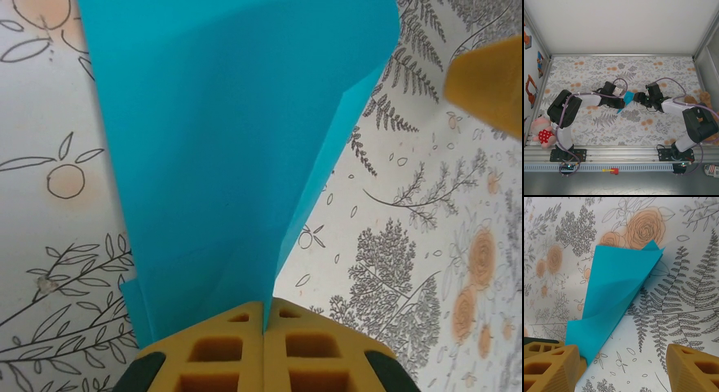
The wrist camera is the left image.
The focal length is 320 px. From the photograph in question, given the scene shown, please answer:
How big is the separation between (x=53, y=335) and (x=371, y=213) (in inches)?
4.85

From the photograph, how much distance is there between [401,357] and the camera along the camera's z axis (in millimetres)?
156

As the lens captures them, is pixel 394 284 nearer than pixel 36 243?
No

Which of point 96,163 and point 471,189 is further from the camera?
point 471,189

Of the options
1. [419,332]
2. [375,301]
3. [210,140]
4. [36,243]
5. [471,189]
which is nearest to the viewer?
[36,243]

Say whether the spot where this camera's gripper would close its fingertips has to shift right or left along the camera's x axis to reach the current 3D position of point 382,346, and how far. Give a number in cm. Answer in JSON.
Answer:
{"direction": "right", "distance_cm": 2.3}

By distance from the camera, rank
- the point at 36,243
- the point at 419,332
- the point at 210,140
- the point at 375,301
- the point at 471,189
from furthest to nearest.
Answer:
1. the point at 471,189
2. the point at 419,332
3. the point at 375,301
4. the point at 210,140
5. the point at 36,243

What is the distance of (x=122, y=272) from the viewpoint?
0.084m

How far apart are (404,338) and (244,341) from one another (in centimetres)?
12.4

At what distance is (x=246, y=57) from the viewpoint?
101 mm

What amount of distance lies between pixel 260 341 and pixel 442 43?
0.196 metres

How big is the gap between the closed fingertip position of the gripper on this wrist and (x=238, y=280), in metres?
0.014

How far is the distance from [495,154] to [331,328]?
0.730 feet

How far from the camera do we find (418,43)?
0.167 m

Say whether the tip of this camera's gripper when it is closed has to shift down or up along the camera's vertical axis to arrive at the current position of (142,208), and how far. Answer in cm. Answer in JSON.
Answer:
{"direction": "up", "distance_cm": 3.2}

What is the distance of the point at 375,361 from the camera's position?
2.31 inches

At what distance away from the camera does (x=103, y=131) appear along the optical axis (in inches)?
3.24

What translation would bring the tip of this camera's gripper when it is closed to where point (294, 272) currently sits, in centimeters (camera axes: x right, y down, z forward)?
(1.1, -0.7, 2.4)

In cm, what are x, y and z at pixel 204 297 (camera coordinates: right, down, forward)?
(-1.6, 3.0, 9.6)

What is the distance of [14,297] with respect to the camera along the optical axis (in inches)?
2.81

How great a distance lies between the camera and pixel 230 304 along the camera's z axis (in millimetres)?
99

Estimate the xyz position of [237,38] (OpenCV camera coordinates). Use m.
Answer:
(-0.006, -0.050, 0.101)

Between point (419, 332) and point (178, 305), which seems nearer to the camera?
point (178, 305)

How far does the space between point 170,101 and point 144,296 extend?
54mm

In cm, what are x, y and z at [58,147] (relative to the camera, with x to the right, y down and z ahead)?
(-4.8, -1.2, 7.6)

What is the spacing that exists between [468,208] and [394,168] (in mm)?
83

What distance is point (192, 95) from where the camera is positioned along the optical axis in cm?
9.4
